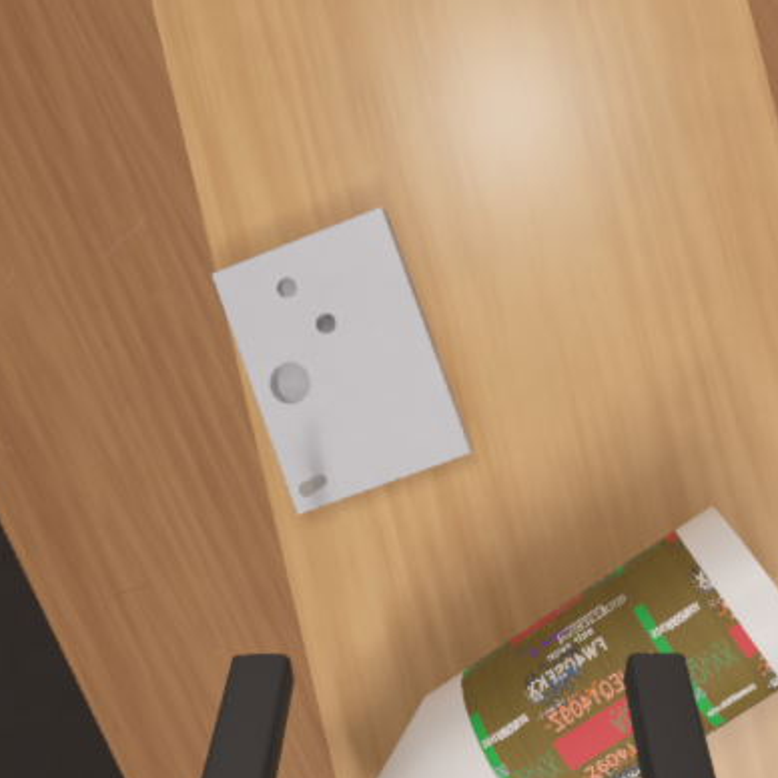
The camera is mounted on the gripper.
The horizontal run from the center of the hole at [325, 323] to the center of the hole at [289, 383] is 2.7 centimetres.
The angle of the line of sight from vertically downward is 12°.
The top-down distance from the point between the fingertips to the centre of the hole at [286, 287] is 11.1 centimetres.
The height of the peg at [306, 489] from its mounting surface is 1.7 centimetres.
